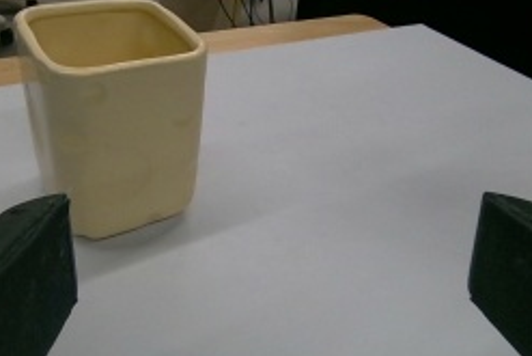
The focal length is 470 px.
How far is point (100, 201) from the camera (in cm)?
24.8
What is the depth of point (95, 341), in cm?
22.3
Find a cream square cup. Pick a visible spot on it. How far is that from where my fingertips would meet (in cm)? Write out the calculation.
Where the fingertips would meet: pixel (264, 219), depth ≈ 11.4 cm
Cream square cup: pixel (134, 100), depth ≈ 21.9 cm
Forward = object depth - fingertip depth = 21.9 - 11.4 = 10.5 cm
Right of the fingertips ≈ -5.2 cm
Down from the fingertips ≈ -4.8 cm
Distance = √(forward² + right² + down²) = √(10.5² + (-5.2)² + (-4.8)²) = 12.7 cm
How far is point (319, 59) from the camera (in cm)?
50.8
